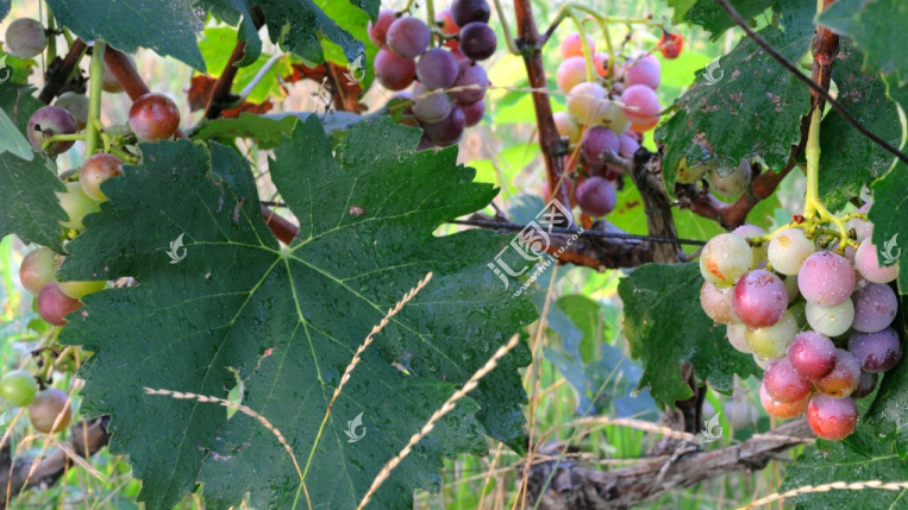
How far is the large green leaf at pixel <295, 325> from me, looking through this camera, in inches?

21.3 inches.

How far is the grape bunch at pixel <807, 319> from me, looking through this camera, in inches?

18.9 inches.

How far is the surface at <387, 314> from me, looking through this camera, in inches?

20.8 inches.

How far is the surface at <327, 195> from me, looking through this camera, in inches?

21.4 inches.

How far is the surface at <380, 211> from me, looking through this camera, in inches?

21.4 inches.

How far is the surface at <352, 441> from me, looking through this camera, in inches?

20.4 inches.

